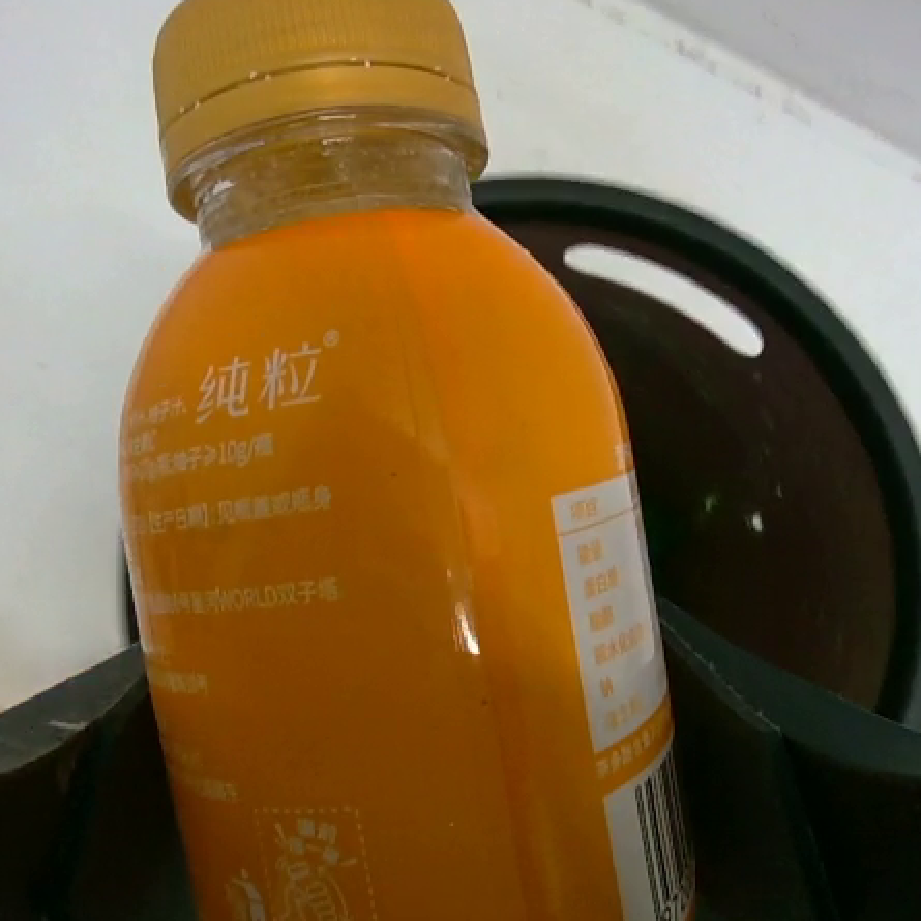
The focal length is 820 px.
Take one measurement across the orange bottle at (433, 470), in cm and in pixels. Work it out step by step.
Physical size ≈ 6.0 cm
Edges: (125, 519), (626, 440)
Size in the image = √((626 − 125)² + (519 − 440)²) = 507 px
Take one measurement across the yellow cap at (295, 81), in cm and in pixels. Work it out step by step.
Physical size ≈ 3.9 cm
Edges: (155, 103), (468, 56)
Size in the image = √((468 − 155)² + (103 − 56)²) = 317 px
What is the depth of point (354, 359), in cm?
8.4
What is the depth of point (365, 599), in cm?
8.0
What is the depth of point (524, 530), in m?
0.083
